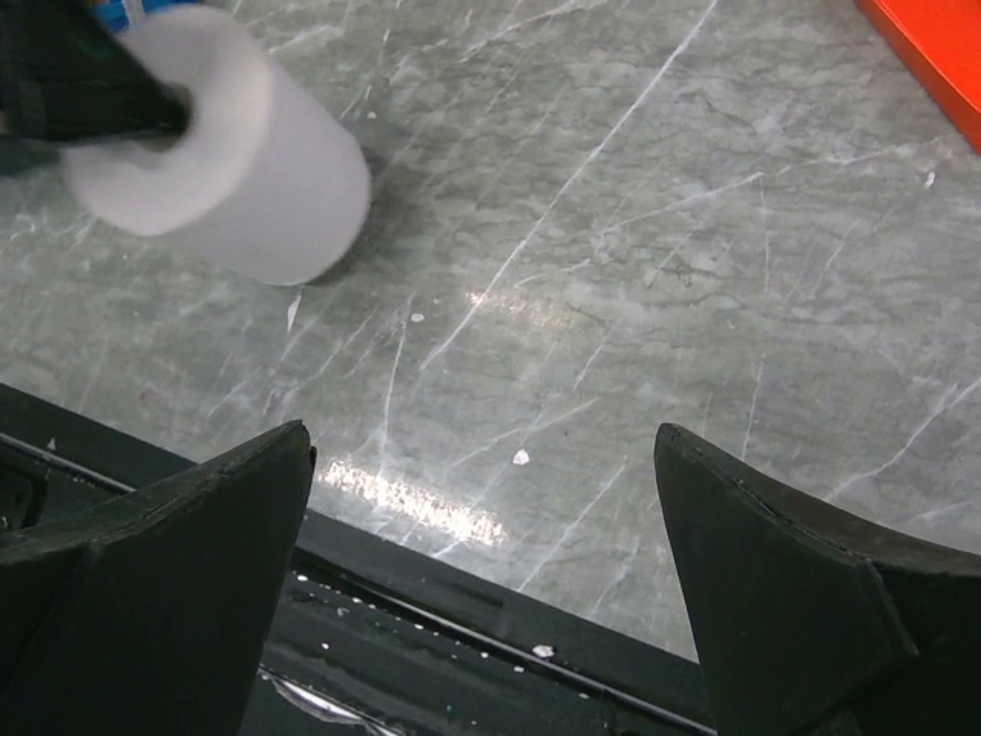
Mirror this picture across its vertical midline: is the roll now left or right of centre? Right.
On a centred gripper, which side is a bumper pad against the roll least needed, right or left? Right.
